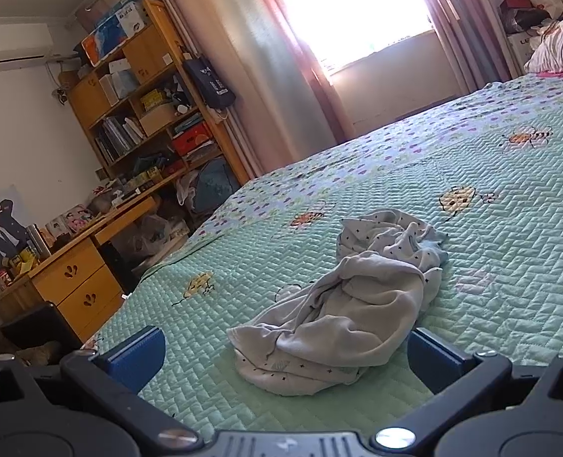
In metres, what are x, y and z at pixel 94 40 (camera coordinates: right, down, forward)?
(-1.352, -1.371, 2.208)

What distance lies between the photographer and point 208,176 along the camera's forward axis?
2494 mm

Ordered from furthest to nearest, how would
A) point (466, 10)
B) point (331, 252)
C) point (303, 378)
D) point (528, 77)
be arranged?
point (466, 10)
point (528, 77)
point (331, 252)
point (303, 378)

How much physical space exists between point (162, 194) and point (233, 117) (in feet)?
2.39

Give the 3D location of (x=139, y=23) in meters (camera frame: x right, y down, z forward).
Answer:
(-0.974, -1.410, 2.139)

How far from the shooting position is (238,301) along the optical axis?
2.189 feet

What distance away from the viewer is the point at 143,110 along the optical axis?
2456mm

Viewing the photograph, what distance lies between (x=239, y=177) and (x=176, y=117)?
60.1 centimetres

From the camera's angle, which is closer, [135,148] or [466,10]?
[466,10]

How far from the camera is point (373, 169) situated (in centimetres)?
108.8

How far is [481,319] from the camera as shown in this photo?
333 mm

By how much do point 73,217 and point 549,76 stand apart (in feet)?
8.86

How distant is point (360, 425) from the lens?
292 millimetres

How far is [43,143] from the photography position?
83.57 inches

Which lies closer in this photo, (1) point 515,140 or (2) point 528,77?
(1) point 515,140

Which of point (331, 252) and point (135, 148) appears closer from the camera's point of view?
point (331, 252)

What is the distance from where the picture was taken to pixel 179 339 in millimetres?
638

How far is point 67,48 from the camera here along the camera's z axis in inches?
95.57

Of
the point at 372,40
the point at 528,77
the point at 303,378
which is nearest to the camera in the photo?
the point at 303,378

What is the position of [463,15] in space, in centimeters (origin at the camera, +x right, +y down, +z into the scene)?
(119.0, -142.9, 196.2)

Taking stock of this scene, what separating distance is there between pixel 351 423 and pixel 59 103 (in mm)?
2906

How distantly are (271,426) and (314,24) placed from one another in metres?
2.64

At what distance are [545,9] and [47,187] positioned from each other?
3383mm
